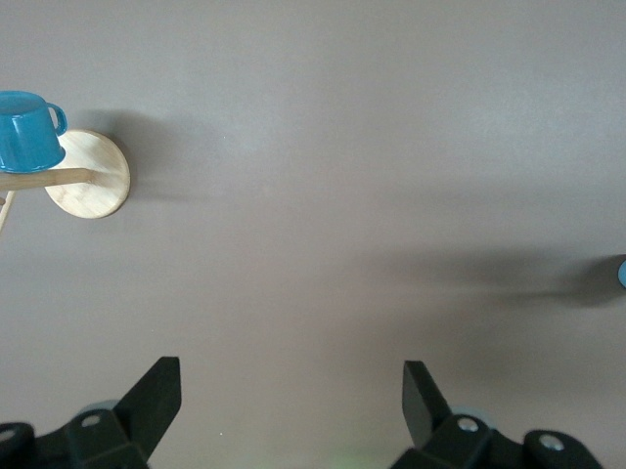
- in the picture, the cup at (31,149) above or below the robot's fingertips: above
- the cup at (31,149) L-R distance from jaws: 31 cm left
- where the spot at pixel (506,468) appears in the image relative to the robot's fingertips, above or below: below
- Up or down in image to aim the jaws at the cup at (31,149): up
